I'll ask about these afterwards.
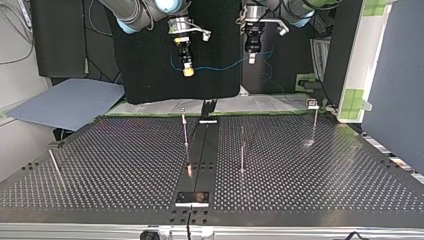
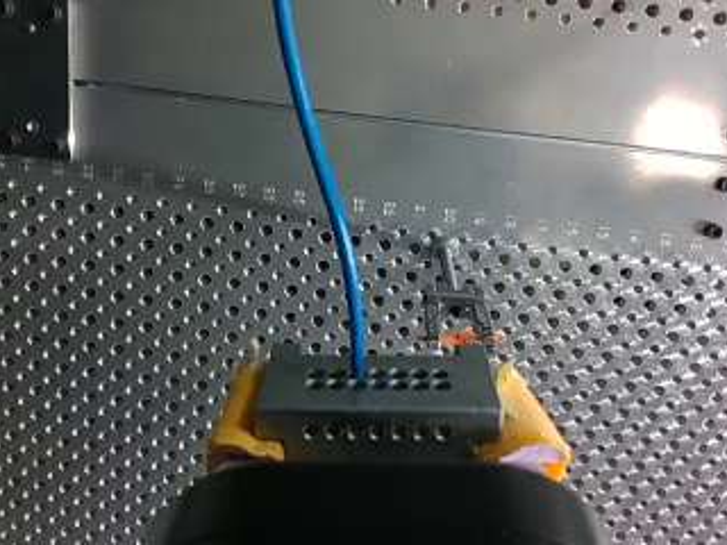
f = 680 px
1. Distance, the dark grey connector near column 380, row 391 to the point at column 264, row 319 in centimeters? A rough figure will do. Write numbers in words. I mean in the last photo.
thirty-seven centimetres
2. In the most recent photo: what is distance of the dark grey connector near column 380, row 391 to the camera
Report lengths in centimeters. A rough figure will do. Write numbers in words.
twelve centimetres
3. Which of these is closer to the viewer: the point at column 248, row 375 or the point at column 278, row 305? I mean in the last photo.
the point at column 248, row 375
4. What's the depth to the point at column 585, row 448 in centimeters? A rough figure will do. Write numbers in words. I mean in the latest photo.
forty-nine centimetres
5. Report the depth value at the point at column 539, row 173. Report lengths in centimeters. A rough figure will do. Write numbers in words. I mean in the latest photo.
forty-four centimetres
